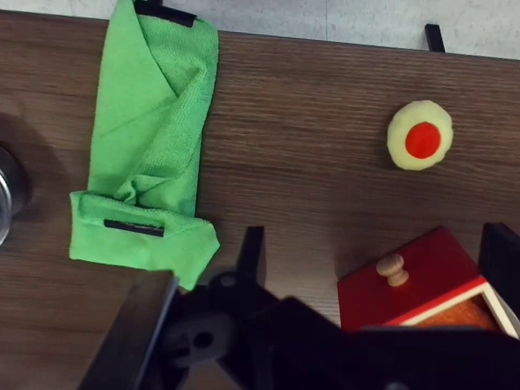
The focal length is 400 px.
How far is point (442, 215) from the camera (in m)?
0.364
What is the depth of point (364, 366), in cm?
7.5
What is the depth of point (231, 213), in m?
0.365
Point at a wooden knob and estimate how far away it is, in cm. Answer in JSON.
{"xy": [390, 264], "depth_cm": 31.2}
